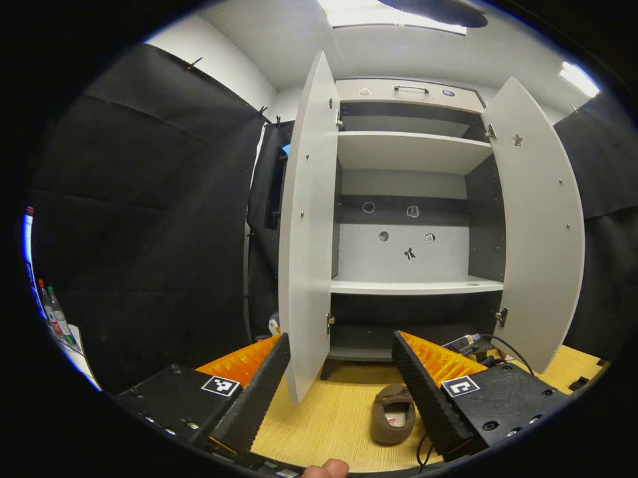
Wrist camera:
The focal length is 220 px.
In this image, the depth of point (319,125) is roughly 34 cm.
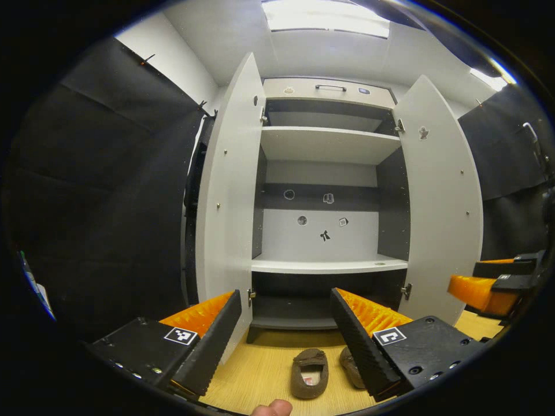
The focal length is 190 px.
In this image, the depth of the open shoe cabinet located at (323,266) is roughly 48 cm.
